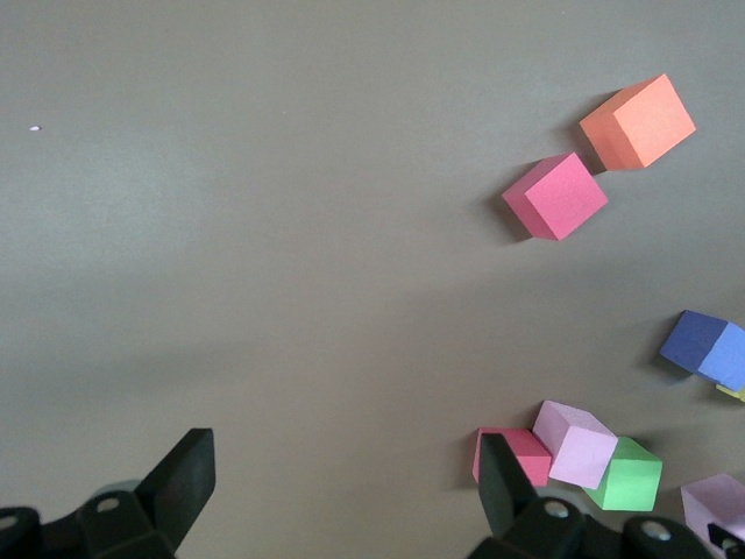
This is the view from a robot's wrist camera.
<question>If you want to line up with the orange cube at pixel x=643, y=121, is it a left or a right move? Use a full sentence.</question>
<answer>Measured against the claw, the orange cube at pixel x=643, y=121 lies right.</answer>
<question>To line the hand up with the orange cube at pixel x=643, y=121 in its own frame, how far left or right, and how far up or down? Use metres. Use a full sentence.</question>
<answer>The in-plane displacement from the gripper axis to the orange cube at pixel x=643, y=121 amounts to 0.258 m to the right and 0.191 m up.</answer>
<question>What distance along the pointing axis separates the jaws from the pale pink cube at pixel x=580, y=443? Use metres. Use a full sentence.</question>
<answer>The forward distance from the fingertips along the approach axis to the pale pink cube at pixel x=580, y=443 is 0.298 m.</answer>
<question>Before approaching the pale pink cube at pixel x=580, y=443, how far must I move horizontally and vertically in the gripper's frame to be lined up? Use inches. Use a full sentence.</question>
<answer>The in-plane displacement from the gripper axis to the pale pink cube at pixel x=580, y=443 amounts to 8.9 in to the right and 5.2 in down.</answer>
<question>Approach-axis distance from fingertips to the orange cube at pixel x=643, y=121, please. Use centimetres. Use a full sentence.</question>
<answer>Moving straight along its axis, the tool tip reaches the level of the orange cube at pixel x=643, y=121 after 27.0 cm.</answer>
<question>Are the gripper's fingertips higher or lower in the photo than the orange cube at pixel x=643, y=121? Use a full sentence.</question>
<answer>The gripper's fingertips are lower in the photo.</answer>
